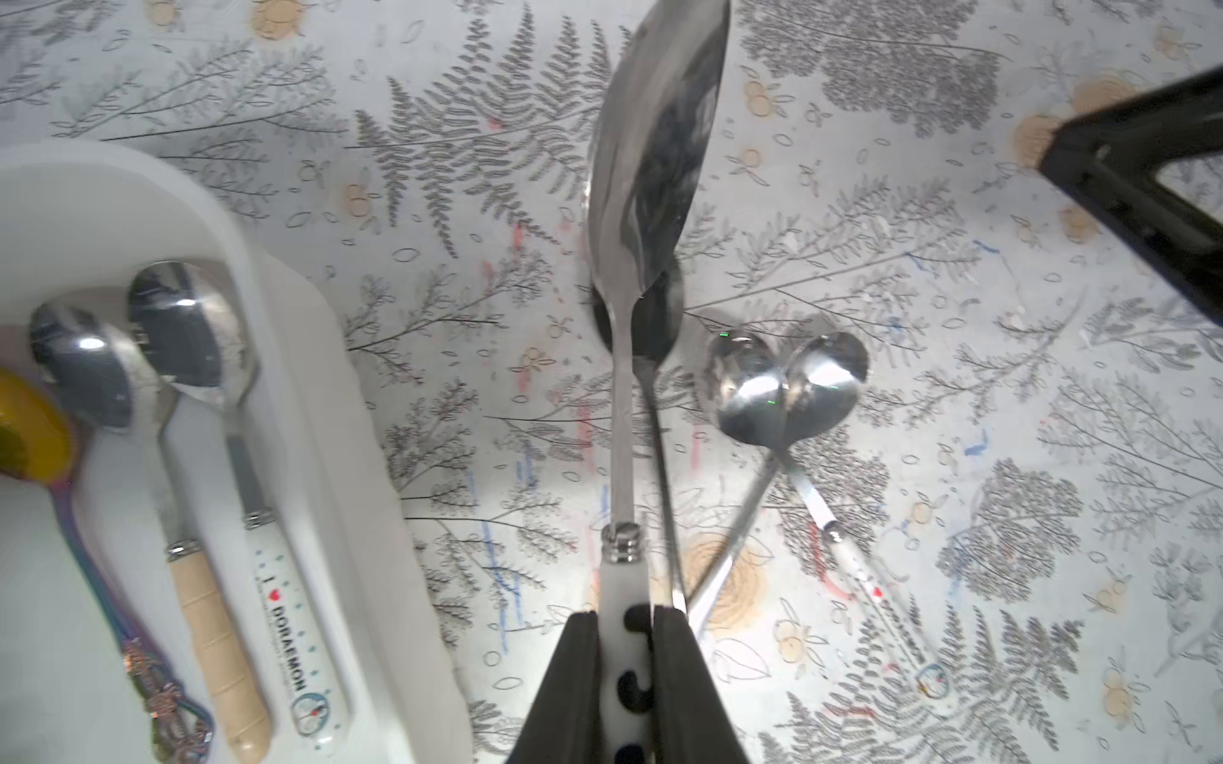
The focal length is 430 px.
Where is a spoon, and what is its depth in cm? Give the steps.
Pixel: (185, 316)
Edges: (162, 262), (348, 721)
Span in pixels = √((348 − 162)² + (721 − 262)²) = 495 px
Physical span ≈ 16.8 cm
Depth = focal length × physical span ÷ span in pixels = 430 × 16.8 ÷ 495 = 14.6 cm
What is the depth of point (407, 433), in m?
0.176
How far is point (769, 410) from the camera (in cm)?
17.9
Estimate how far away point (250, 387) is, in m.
0.169
